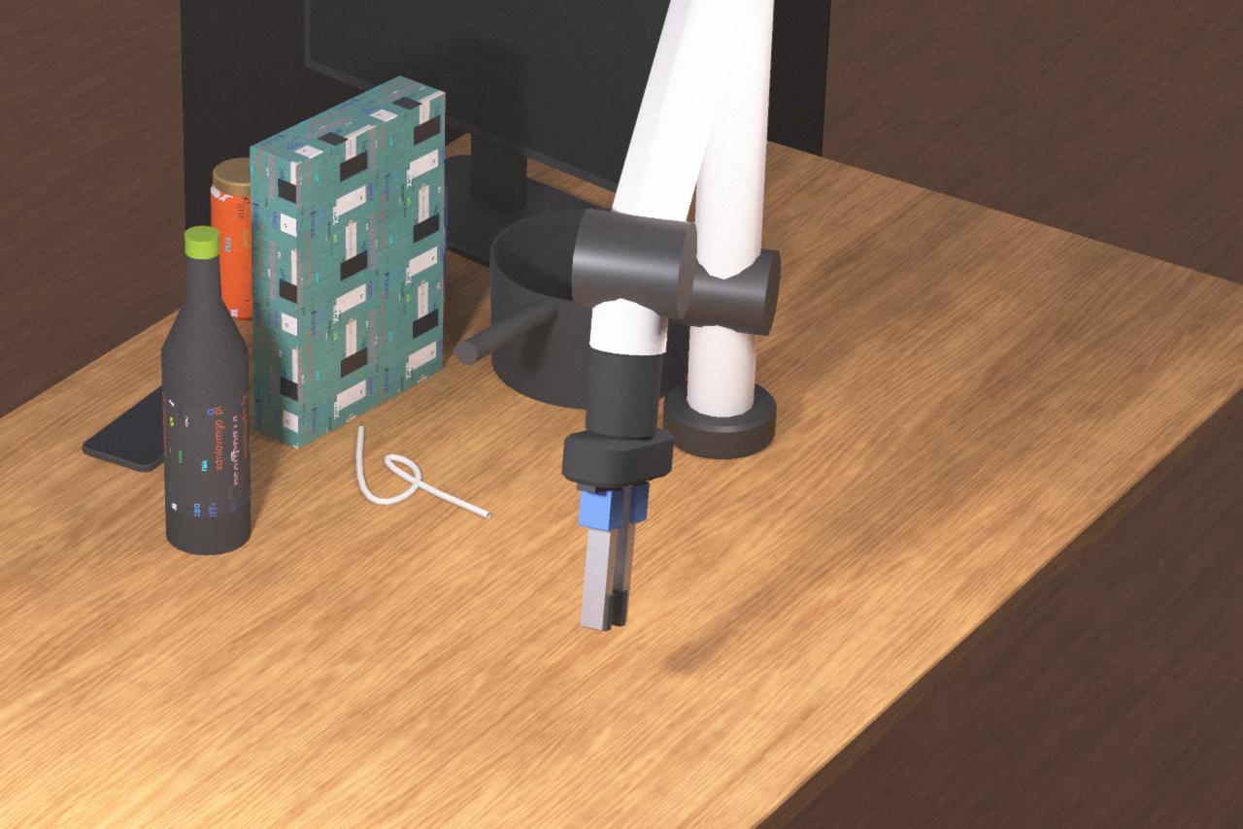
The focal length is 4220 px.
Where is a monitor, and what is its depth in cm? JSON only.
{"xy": [504, 90], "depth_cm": 424.4}
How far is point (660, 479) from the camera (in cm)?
388.2
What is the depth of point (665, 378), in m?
4.01
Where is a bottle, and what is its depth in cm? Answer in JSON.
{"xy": [206, 413], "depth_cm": 367.0}
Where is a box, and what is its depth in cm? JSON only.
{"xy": [347, 259], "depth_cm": 387.1}
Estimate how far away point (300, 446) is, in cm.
391.0
